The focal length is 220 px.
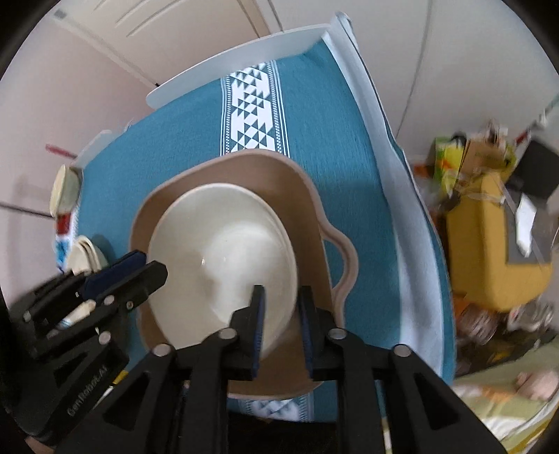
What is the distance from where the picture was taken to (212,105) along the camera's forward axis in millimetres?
225

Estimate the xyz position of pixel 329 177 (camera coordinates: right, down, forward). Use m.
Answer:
(0.045, -0.048, 0.172)

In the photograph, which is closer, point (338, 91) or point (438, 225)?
point (338, 91)

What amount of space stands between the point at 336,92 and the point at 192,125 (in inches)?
6.83

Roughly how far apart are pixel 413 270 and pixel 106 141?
0.503m

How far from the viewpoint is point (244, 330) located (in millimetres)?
82

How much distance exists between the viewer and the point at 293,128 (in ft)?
0.613

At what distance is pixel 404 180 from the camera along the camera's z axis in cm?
11.4

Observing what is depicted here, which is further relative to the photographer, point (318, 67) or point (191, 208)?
point (318, 67)

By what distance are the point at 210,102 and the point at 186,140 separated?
5.9cm

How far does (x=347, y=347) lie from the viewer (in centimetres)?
6.7

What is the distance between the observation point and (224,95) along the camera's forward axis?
22.0 cm

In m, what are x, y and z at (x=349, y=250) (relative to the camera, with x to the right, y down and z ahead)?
(0.034, 0.007, 0.096)

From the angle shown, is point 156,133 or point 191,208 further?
point 156,133

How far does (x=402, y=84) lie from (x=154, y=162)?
0.582m

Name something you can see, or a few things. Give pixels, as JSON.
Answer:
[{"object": "tan handled dish", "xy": [311, 217]}]

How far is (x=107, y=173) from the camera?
0.925ft

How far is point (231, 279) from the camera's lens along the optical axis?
157 mm
